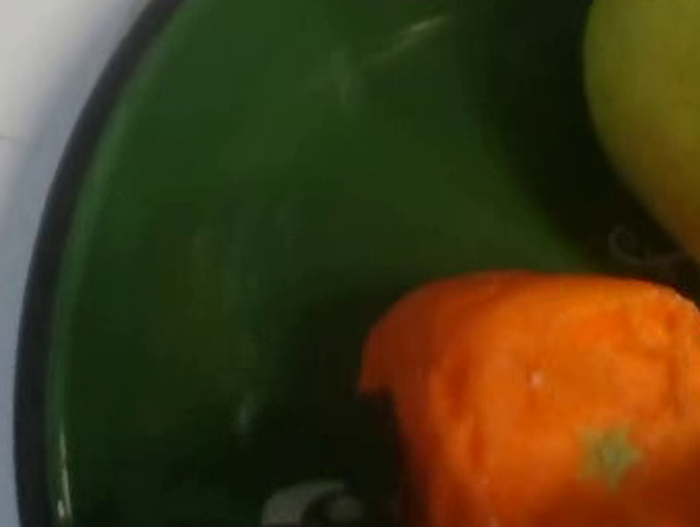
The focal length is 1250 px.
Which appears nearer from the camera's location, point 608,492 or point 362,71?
point 608,492

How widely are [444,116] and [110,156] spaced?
0.07m

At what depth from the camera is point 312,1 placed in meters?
0.21

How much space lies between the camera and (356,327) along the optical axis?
0.22m

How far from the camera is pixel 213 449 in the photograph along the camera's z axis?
0.21 meters

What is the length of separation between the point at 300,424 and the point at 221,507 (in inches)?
0.78

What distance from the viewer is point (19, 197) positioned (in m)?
0.22

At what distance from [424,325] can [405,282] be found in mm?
48

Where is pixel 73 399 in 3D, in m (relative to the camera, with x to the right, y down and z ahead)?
(-0.042, 0.021, 0.188)

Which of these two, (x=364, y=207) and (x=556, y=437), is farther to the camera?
(x=364, y=207)

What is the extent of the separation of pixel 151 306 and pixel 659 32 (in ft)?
0.30

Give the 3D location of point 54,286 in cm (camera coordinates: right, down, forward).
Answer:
(-4.5, 0.3, 18.9)

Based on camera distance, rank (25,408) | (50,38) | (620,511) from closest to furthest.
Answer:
(620,511), (25,408), (50,38)

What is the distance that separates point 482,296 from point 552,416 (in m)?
0.02

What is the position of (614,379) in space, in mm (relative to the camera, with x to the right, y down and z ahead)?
(35, 15, 165)

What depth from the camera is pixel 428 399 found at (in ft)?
0.54

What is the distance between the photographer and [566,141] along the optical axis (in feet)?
0.77

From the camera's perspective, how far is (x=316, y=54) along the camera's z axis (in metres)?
0.22

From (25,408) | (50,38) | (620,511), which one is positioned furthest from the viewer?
(50,38)

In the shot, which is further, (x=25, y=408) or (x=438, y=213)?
(x=438, y=213)

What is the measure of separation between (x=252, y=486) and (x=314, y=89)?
0.231ft

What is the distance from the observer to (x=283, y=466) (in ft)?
0.71

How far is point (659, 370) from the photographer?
16.7 cm
